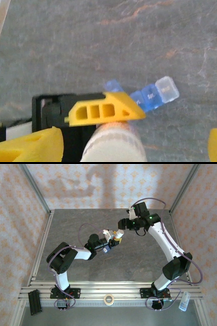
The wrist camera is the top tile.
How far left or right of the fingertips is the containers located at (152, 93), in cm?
2.9 cm right

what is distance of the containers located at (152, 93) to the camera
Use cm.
33.7 cm

